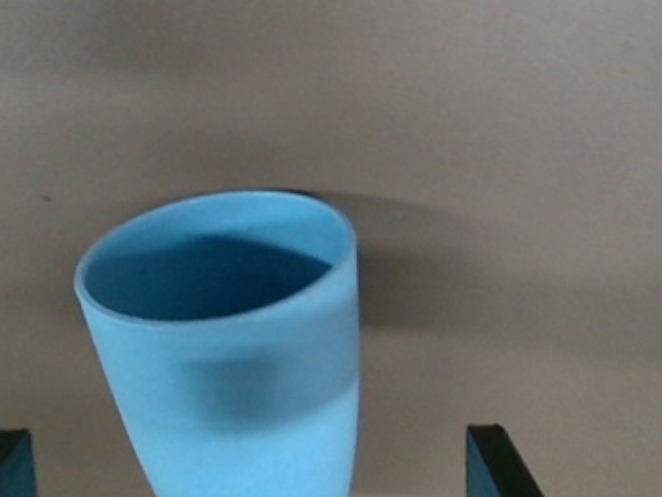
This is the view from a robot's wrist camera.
**Is the surface at 296,404 nearer to the point the photo was taken from than the surface at 581,232? (Y/N)**
Y

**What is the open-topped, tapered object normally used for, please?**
It is normally used for holding drinks.

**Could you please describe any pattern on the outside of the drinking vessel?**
Plain, with no printed pattern

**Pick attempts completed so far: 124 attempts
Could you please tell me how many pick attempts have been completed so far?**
124 attempts

**Who is nearer to the camera, the surface at 621,184 or the cup seen at 236,382?**
the cup seen at 236,382

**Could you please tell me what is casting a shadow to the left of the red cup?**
The cup is actually blue, and its shadow falls to the right.

